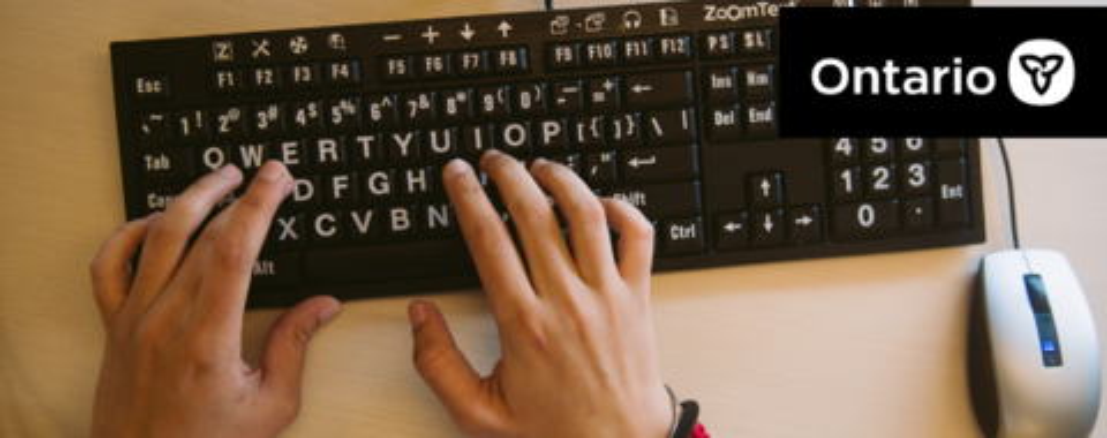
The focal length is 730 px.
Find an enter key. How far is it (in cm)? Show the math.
Pixel: (660, 164)
Edge pixels: (623, 167), (697, 162)
Size in the image = sqrt((697 - 623)^2 + (167 - 162)^2) = 74 px
Actual size: about 3.8 cm
Distance = focal length * actual size / size in the image = 730 * 3.8 / 74 = 37.5 cm
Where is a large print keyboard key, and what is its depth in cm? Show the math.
Pixel: (388, 261)
Edge pixels: (305, 268), (471, 257)
Size in the image = sqrt((471 - 305)^2 + (268 - 257)^2) = 166 px
Actual size: about 8.6 cm
Distance = focal length * actual size / size in the image = 730 * 8.6 / 166 = 37.8 cm
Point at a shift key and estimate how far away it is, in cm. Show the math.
Pixel: (663, 199)
Edge pixels: (605, 194), (702, 204)
Size in the image = sqrt((702 - 605)^2 + (204 - 194)^2) = 98 px
Actual size: about 5.1 cm
Distance = focal length * actual size / size in the image = 730 * 5.1 / 98 = 38.0 cm
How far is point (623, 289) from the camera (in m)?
0.359
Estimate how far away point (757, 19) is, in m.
0.381
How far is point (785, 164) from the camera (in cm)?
38.2
